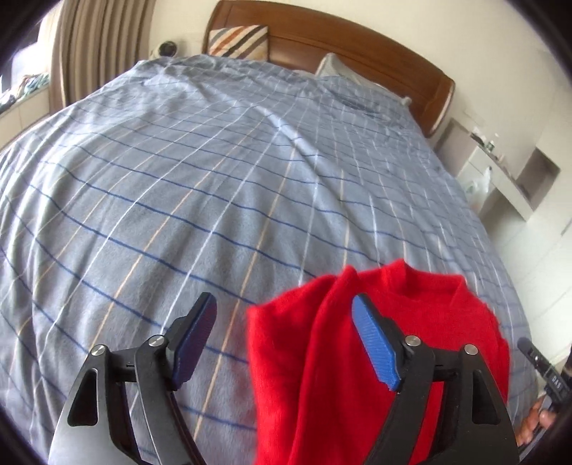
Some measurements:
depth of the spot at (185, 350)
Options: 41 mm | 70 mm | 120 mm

70 mm

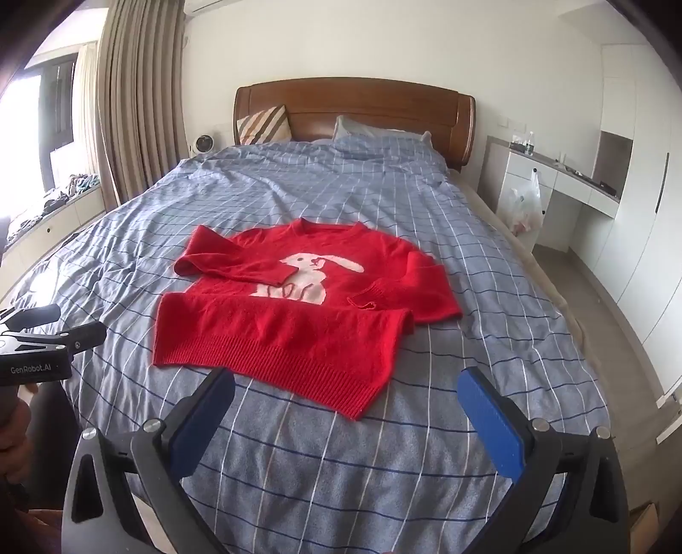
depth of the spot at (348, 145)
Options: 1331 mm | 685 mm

1331 mm

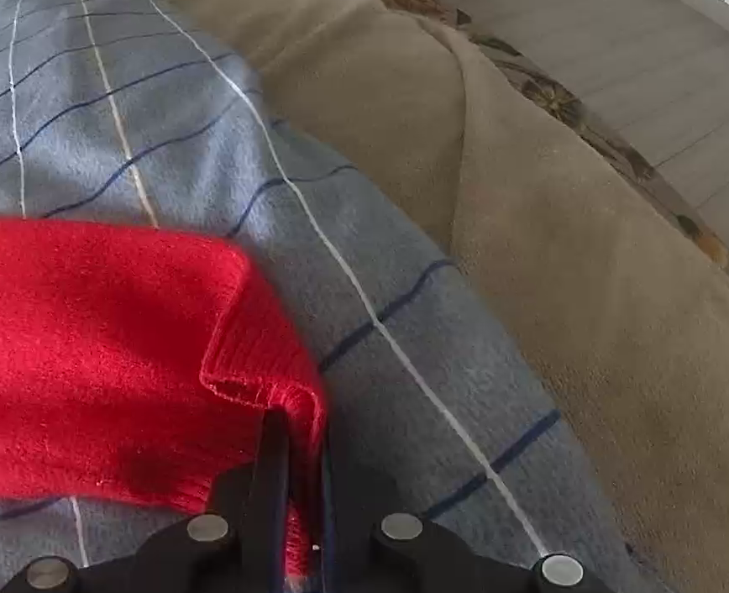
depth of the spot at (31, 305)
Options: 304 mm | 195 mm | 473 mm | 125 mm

125 mm

